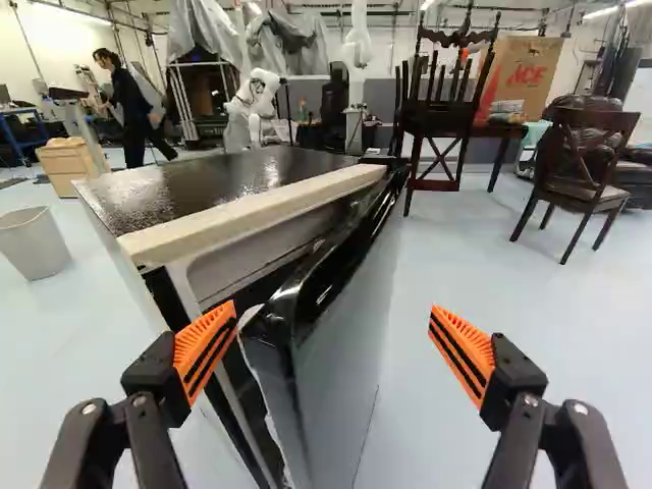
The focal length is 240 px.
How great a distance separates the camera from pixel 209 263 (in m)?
0.335

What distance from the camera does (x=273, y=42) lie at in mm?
3096

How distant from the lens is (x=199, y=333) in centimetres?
13.9

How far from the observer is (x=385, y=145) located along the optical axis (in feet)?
10.227

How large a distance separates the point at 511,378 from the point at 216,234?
264 mm

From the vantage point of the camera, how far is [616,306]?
1.272 m

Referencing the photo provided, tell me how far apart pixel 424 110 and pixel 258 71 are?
1455mm

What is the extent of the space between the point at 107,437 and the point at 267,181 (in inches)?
13.61

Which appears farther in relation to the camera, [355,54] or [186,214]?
[355,54]

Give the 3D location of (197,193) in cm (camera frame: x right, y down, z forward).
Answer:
(-19.3, -8.4, 33.6)

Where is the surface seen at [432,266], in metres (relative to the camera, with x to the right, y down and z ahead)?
(0.617, 0.081, 1.570)

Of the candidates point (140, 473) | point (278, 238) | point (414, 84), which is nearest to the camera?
point (140, 473)

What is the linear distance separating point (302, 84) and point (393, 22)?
537.8cm

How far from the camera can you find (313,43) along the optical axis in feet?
11.066

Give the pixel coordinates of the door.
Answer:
[331,356]

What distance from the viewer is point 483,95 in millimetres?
2127

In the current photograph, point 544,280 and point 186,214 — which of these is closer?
point 186,214

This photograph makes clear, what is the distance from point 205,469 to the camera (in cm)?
67.7
